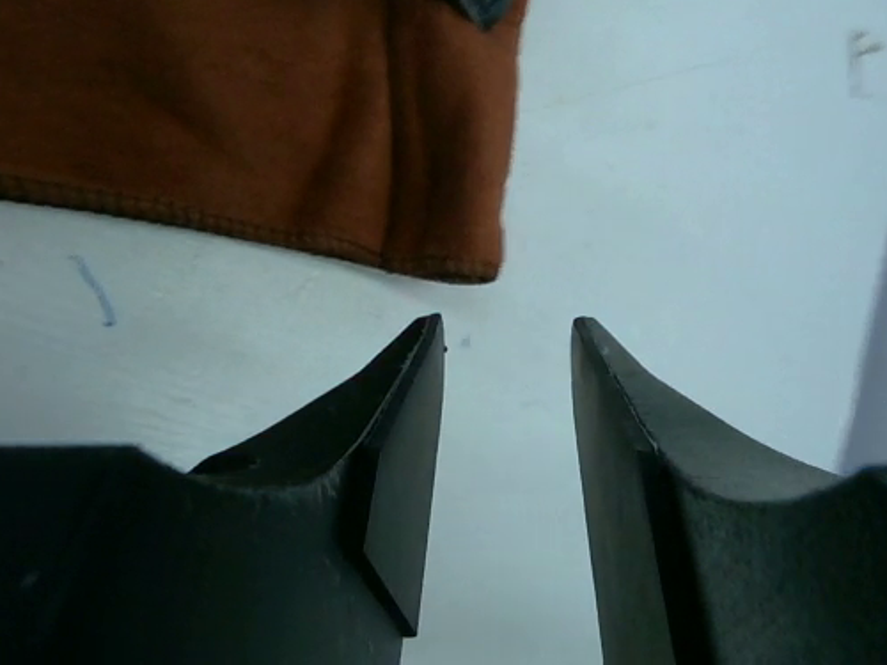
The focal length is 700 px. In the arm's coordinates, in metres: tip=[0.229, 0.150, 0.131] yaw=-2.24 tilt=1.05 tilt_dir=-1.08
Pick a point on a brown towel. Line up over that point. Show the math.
Brown towel: pixel (185, 34)
Where the gripper would land: (312, 311)
Error right in the image ≈ -0.048 m
Error up in the image ≈ 0.086 m
Image right, in the arm's axes = (cos(yaw), sin(yaw)) = (cos(-2.24), sin(-2.24)) = (-0.620, -0.784)
Image up, in the arm's axes = (-sin(yaw), cos(yaw)) = (0.784, -0.620)
Move = error right · image right + error up · image up = -0.048 · (-0.620, -0.784) + 0.086 · (0.784, -0.620) = (0.097, -0.016) m
Target = tip + move = (0.229, 0.150) + (0.097, -0.016) = (0.326, 0.134) m
Distance to move = √(0.097² + (-0.016)²) = 0.098 m
Already lined up (within 0.02 m)? 0.098 ≥ 0.02, so no
